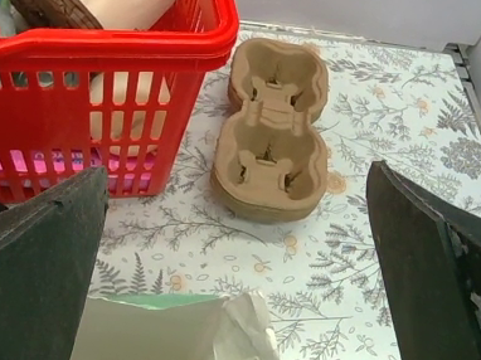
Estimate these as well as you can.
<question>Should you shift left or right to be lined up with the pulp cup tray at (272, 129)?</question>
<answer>right</answer>
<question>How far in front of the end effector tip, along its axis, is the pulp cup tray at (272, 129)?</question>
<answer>22.4 centimetres</answer>
